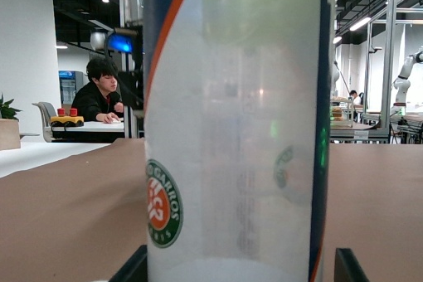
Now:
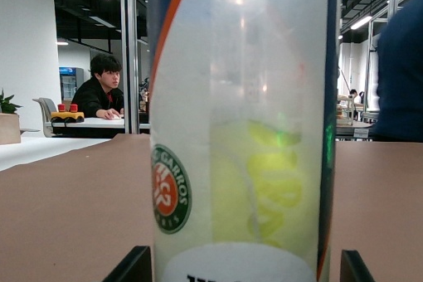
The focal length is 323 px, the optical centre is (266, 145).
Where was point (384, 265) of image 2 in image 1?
[382, 271]
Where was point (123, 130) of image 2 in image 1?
[122, 134]
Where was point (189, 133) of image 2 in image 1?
[179, 150]
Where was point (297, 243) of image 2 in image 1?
[288, 258]
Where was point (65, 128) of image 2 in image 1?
[65, 133]
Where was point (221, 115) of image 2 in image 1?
[211, 132]
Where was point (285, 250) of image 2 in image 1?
[276, 265]
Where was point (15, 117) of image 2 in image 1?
[14, 122]
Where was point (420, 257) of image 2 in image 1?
[418, 262]
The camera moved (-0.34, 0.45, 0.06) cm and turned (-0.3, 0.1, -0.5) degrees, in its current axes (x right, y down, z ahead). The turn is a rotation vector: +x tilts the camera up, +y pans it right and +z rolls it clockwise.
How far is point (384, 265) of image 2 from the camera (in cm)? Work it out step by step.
Match in image 1: (382, 271)
Lens distortion: small
Without the rotation = (382, 271) rotated by (0.3, -0.1, 0.5) degrees = (380, 270)
Shift in y = 270 − 265 = 5 px, too small to triangulate
Depth by eye ≈ 29.6 cm
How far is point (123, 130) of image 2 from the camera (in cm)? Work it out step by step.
Match in image 1: (122, 134)
Lens distortion: small
Without the rotation = (122, 134) rotated by (0.3, -0.1, 0.5) degrees = (121, 131)
Shift in x = 121 − 123 = -2 px, too small to triangulate
Depth by eye ≈ 170.8 cm
